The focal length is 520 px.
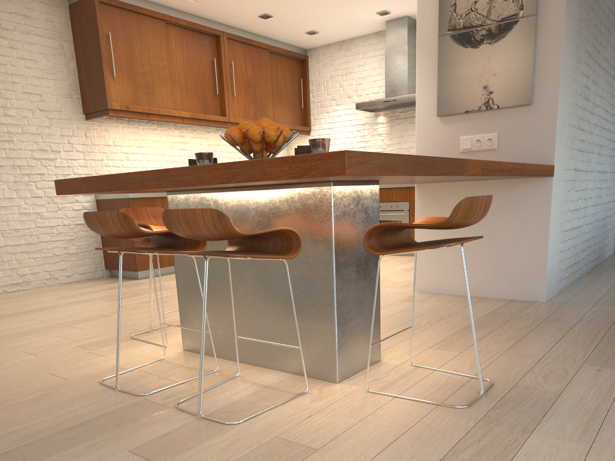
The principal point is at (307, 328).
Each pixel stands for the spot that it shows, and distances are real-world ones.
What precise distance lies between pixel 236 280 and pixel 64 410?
3.07 ft

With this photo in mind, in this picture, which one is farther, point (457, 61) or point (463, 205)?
point (457, 61)

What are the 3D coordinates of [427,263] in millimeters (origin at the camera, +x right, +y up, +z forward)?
(950, 507, 4132)

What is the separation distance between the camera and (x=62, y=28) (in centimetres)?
517

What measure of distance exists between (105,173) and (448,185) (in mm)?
3783

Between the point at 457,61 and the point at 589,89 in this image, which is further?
the point at 589,89

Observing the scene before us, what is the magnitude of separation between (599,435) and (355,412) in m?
0.81

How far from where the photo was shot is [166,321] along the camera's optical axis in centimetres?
358

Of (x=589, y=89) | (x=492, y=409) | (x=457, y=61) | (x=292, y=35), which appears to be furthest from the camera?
(x=292, y=35)

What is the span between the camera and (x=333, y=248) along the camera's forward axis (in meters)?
2.12

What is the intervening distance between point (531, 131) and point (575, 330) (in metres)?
1.43

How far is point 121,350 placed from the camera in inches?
115

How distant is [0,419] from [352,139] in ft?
20.9

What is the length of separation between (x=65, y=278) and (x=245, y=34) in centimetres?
376

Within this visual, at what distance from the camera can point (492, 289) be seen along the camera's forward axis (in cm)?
386

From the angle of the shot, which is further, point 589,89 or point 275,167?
point 589,89

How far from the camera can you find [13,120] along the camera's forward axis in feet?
16.1

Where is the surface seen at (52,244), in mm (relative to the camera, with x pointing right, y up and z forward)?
(-2603, 859, 5346)

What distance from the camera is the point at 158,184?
6.79 ft

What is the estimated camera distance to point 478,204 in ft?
6.09

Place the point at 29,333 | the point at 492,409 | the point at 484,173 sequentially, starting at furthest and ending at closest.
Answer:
the point at 29,333
the point at 484,173
the point at 492,409

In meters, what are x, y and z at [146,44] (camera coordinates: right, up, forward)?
(-1.68, 2.95, 5.45)

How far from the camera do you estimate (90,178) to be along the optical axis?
2.34 m
